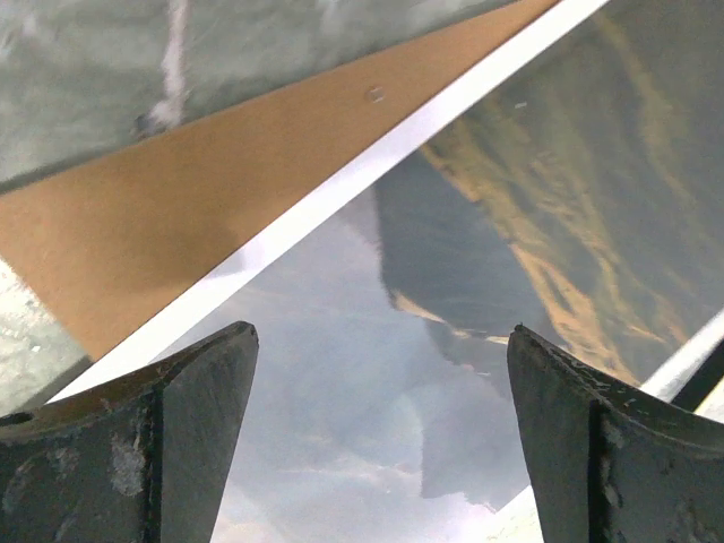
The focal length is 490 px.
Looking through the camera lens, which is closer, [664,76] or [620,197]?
[664,76]

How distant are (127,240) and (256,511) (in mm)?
153

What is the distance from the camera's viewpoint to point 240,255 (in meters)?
0.169

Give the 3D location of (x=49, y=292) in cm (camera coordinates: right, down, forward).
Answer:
(-9.2, 0.6, 15.1)

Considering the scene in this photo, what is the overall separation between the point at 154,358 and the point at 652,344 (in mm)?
320

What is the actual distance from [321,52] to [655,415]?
0.436 feet

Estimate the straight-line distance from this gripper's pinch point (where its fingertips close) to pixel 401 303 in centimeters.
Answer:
6.3

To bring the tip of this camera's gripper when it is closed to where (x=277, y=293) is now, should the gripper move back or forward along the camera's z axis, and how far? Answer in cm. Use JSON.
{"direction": "forward", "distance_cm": 3.3}

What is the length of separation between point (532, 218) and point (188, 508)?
179 mm

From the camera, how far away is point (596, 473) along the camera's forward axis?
7.9cm

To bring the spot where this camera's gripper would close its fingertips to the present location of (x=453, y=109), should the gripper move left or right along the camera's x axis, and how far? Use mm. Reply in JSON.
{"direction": "right", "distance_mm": 28}

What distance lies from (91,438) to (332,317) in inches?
5.06

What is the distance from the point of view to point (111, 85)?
0.134 m

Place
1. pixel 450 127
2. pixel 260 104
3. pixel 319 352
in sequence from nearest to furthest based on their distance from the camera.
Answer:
1. pixel 260 104
2. pixel 450 127
3. pixel 319 352

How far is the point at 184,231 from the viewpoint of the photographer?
158 mm

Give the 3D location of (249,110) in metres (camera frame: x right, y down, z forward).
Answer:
(-0.033, -0.048, 0.149)

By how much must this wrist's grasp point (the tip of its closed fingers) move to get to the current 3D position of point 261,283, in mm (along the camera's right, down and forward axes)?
(-41, -14, 29)

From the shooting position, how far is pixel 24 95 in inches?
5.05

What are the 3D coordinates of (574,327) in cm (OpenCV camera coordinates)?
(12.5, 3.3, 27.8)

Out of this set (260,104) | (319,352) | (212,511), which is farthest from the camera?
(319,352)

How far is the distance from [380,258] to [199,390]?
0.100 m

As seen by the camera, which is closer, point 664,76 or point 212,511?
point 212,511

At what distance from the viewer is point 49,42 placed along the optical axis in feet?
0.411

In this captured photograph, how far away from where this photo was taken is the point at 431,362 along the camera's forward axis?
23.8 cm

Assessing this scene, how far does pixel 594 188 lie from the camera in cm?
22.9

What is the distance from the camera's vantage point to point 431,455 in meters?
0.277

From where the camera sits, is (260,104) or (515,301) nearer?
(260,104)
